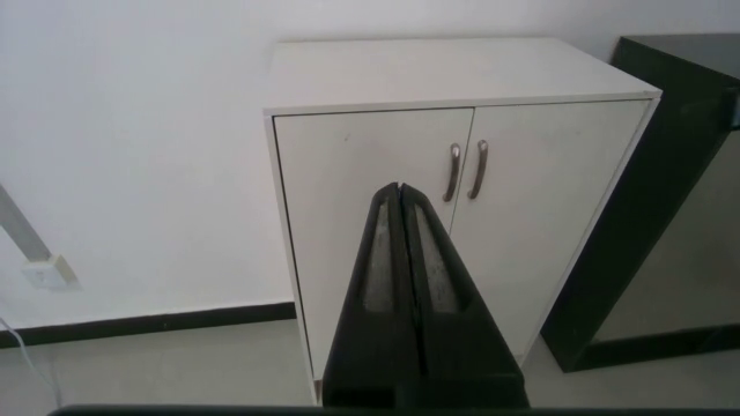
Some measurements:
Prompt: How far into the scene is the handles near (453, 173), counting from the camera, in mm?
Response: Close to 492 millimeters.

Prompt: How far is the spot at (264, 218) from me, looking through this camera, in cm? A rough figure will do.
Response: It's about 84 centimeters away.

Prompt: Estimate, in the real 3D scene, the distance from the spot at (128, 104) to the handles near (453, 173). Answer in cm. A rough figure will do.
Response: Around 57 centimeters, point to point.

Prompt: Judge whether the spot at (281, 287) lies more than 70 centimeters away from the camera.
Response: Yes

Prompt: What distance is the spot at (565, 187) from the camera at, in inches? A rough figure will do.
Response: I'd estimate 22 inches.

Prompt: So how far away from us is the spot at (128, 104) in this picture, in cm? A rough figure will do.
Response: Estimated at 65 centimeters.

